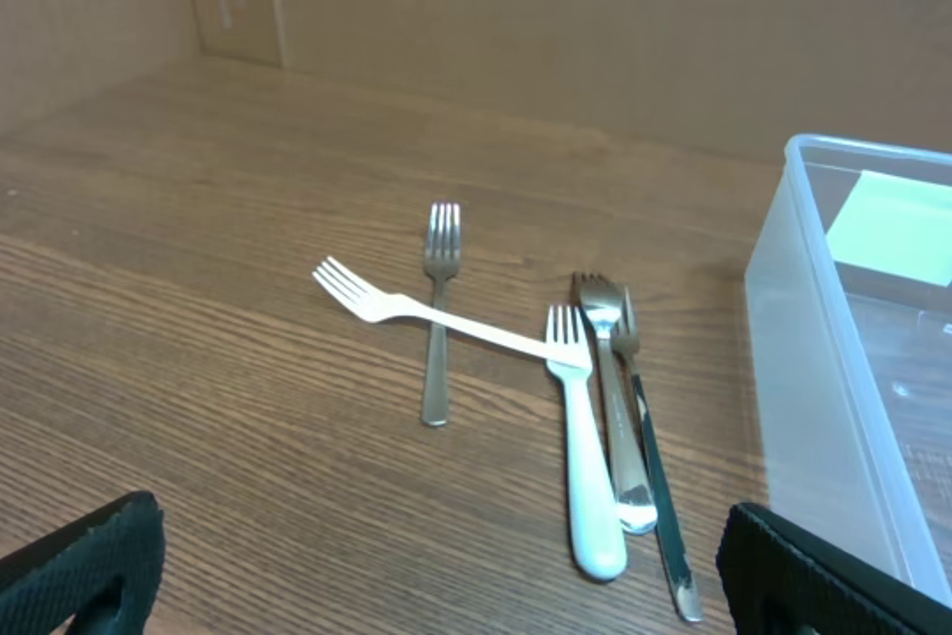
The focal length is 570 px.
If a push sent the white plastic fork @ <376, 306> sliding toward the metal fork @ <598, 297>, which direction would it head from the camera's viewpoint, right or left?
Right.
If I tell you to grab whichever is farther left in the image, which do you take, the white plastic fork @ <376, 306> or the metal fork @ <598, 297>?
The white plastic fork.
